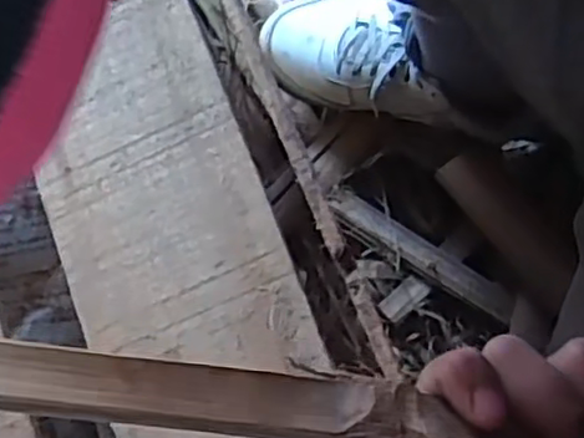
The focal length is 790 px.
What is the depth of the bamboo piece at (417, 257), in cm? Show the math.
Endpoints: (329, 199), (511, 314)
True span ≈ 18.3 cm
Apparent span = sqrt((511 - 329)^2 + (314 - 199)^2) = 215 px
Depth = focal length * true span / apparent span = 790 * 18.3 / 215 = 67.2 cm
